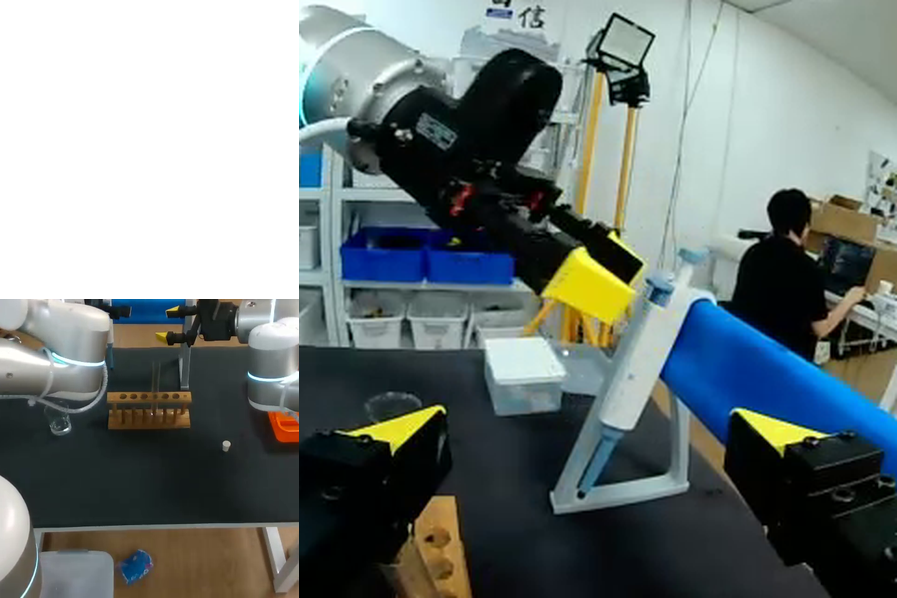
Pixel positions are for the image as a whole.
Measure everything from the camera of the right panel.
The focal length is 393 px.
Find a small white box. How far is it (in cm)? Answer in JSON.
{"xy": [524, 372], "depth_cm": 54.5}
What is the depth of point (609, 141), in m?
2.36
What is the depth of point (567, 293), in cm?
17.6
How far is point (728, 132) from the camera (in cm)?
262.7
